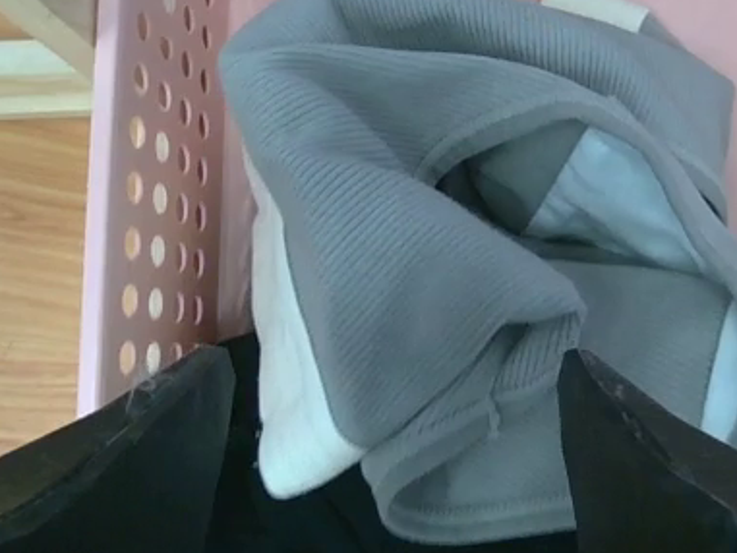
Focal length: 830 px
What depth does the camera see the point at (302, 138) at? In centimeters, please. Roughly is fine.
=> 19 cm
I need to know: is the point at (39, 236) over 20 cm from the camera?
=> Yes
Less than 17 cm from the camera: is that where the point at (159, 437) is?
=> Yes
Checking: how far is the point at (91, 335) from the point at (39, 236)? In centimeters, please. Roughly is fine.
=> 11 cm
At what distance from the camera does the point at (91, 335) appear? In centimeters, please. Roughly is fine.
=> 21 cm
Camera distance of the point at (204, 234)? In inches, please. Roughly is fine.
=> 11 in
